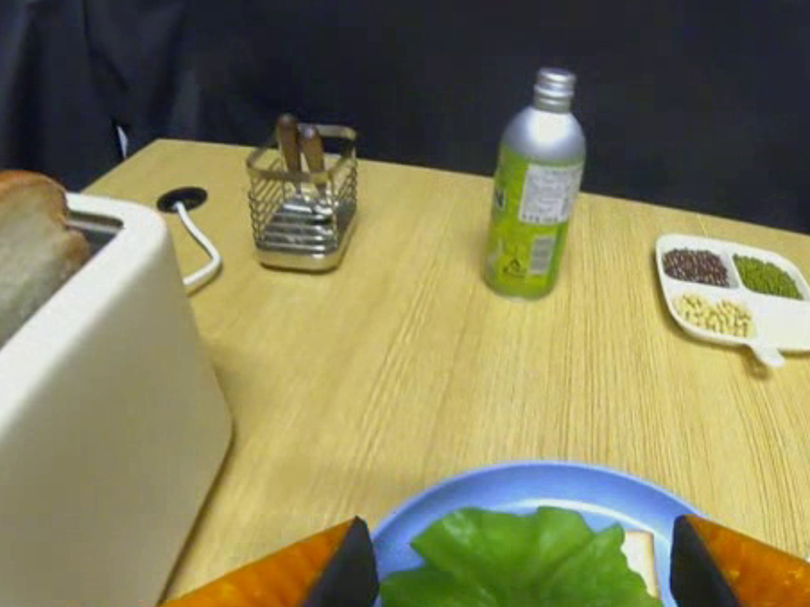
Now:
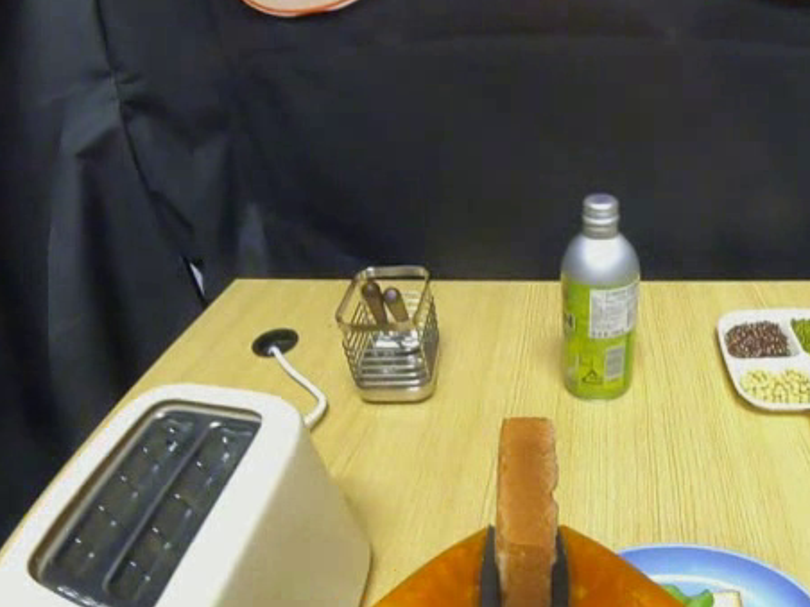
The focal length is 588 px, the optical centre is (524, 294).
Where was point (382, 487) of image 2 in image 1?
[262, 361]
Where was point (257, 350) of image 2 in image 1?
[161, 205]
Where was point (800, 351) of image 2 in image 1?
[739, 285]
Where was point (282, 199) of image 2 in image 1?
[223, 69]
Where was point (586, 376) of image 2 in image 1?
[508, 267]
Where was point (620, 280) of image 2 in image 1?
[564, 158]
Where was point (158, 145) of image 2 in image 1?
[111, 5]
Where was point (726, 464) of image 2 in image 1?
[646, 388]
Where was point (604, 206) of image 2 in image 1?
[560, 79]
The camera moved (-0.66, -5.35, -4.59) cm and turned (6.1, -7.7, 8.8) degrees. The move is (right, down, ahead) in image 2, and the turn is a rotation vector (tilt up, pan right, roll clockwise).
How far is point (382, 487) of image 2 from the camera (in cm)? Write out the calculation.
Same point in image 1: (262, 361)
Lens distortion: too large to triangulate
Depth ≈ 41.2 cm
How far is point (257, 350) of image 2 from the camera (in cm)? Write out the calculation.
Same point in image 1: (161, 205)
Lens distortion: too large to triangulate
Depth ≈ 58.8 cm
